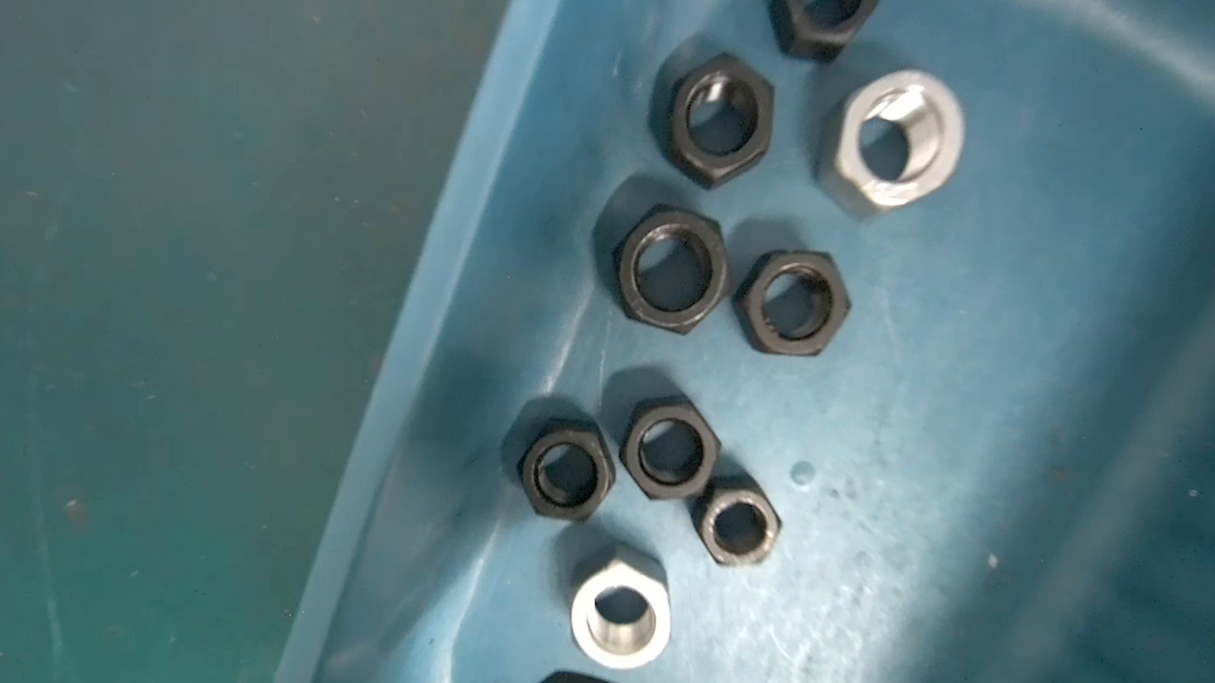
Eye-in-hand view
Input: If a tool must reach the silver nut @ 910,99 from the side facing the dark nut @ 722,113, is that left or right, from the camera's view?
(A) right (B) left
Output: (B)
Input: Which image direction, right or left, takes a centred tool toward the silver nut @ 910,99?
(A) left (B) right
Output: (B)
